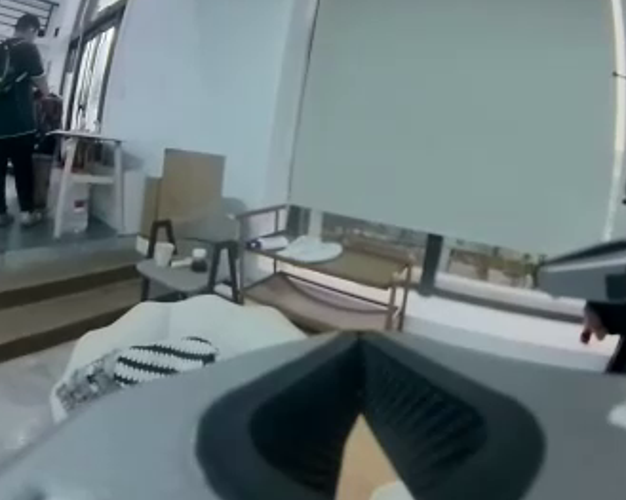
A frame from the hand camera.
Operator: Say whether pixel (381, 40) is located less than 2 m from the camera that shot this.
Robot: yes
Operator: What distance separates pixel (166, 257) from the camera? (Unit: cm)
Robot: approximately 136.7 cm
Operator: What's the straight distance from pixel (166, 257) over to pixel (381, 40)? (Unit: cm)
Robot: approximately 157.9 cm
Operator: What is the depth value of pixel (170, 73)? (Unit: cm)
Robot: approximately 183.1 cm
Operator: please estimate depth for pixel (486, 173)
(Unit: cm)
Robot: approximately 116.7 cm
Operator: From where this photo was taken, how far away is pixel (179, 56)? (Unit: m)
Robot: approximately 1.755 m
